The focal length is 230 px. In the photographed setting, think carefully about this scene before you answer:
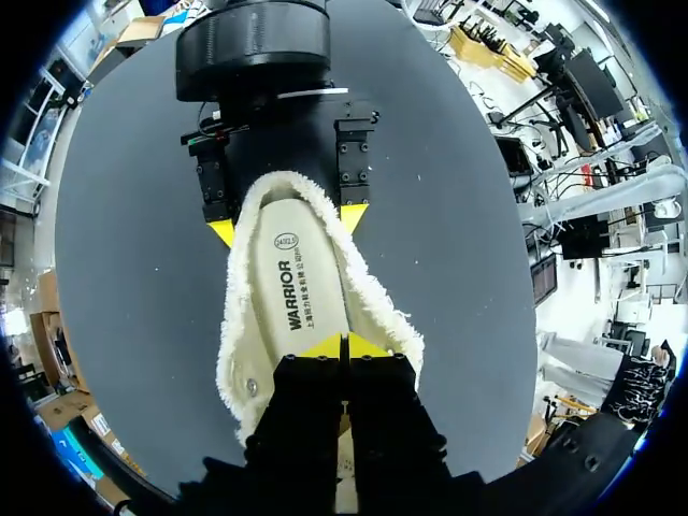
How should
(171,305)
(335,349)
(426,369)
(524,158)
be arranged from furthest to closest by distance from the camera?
(524,158)
(426,369)
(171,305)
(335,349)

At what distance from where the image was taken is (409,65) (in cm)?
21.8

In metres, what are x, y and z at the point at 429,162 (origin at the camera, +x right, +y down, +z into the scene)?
(0.084, -0.090, 0.207)

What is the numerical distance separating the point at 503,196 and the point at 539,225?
0.92 metres

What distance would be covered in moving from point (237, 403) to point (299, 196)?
133 millimetres

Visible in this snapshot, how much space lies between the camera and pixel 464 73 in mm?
1215

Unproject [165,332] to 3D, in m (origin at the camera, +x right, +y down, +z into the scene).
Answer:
(-0.173, 0.077, 0.155)

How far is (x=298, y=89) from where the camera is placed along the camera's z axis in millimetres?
106

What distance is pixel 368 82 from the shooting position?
20.5 cm

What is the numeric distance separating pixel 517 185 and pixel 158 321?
48.44 inches

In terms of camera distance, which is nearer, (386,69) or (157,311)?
(157,311)

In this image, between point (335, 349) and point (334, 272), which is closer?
point (335, 349)

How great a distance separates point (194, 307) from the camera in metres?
0.16

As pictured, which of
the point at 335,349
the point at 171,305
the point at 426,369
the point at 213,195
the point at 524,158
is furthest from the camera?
the point at 524,158

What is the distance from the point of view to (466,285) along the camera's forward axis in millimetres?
204

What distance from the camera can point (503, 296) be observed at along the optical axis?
8.38 inches

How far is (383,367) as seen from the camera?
7.2 centimetres

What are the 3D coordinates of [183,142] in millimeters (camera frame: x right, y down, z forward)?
(-114, -77, 115)

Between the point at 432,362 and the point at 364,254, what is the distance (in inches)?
5.02

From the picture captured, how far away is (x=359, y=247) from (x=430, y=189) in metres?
0.09

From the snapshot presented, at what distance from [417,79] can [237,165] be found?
0.24 metres

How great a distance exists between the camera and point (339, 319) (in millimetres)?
161

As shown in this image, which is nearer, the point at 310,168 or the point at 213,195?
the point at 213,195
